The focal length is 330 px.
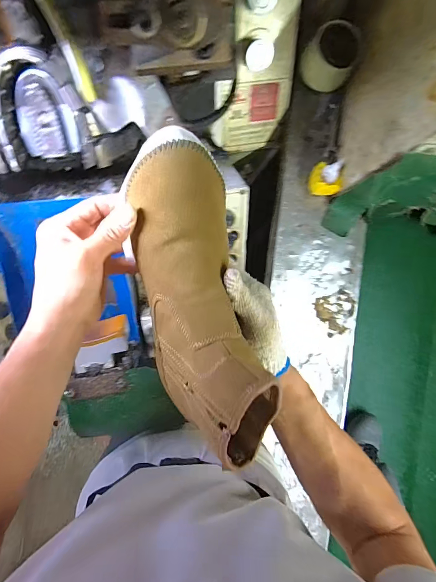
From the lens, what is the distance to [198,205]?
293 millimetres

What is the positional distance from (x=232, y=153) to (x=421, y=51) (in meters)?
0.431

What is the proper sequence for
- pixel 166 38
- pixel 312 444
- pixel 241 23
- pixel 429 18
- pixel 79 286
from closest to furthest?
pixel 79 286 < pixel 166 38 < pixel 312 444 < pixel 429 18 < pixel 241 23

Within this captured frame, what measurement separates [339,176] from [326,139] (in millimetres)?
128

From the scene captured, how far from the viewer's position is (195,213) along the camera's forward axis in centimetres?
29.4

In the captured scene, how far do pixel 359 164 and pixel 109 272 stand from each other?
0.634m

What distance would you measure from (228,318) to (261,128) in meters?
0.739

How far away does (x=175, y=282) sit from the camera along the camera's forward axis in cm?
29.9

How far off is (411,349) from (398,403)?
0.157 metres

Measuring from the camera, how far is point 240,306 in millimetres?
334

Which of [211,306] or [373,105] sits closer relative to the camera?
[211,306]

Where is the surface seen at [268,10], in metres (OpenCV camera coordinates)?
(0.103, -0.589, 0.719)

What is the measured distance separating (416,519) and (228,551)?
3.230 feet

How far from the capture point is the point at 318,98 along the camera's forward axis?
857 millimetres

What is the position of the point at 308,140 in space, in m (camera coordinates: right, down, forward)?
(0.228, -0.385, 0.877)

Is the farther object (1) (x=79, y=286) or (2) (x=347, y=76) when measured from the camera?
(2) (x=347, y=76)

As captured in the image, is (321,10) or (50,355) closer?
(50,355)

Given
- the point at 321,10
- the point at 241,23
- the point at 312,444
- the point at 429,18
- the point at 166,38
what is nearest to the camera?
the point at 166,38

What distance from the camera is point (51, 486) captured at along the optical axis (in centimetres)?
139.5

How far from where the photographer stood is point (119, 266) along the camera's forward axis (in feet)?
1.143

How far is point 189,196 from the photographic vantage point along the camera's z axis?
289 mm

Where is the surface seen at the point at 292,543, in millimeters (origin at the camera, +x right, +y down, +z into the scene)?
(64, 220, 288)

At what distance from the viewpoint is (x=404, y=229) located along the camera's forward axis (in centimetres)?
97.0
